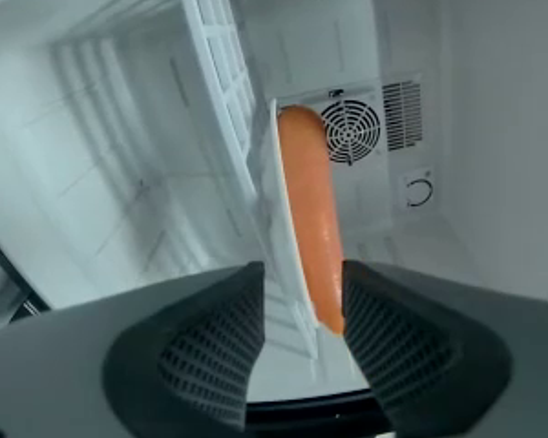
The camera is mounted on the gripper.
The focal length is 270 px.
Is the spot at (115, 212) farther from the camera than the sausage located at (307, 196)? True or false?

true

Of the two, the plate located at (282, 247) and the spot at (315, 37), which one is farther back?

the spot at (315, 37)

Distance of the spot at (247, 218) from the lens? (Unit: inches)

about 15.5 inches

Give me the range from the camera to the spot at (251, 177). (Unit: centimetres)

about 15.4 centimetres

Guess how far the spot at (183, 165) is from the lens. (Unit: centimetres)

about 34.3 centimetres

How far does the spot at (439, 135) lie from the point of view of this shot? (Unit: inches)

about 11.9 inches

